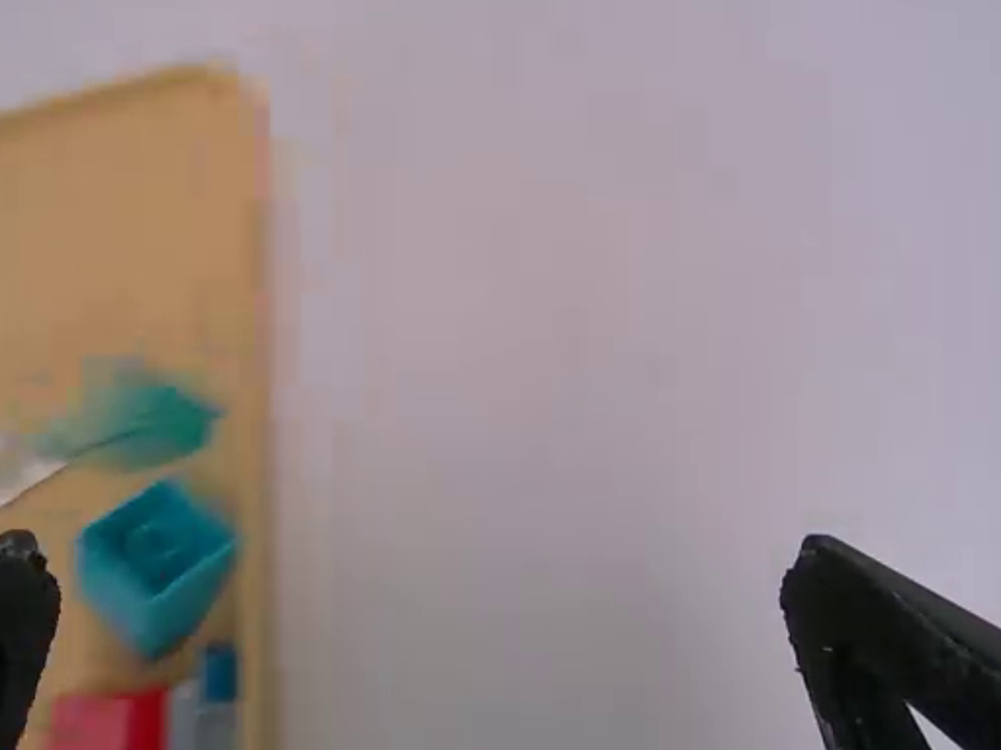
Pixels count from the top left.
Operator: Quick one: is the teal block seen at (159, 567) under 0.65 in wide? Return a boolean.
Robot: False
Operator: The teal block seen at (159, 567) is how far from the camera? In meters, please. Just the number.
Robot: 0.204
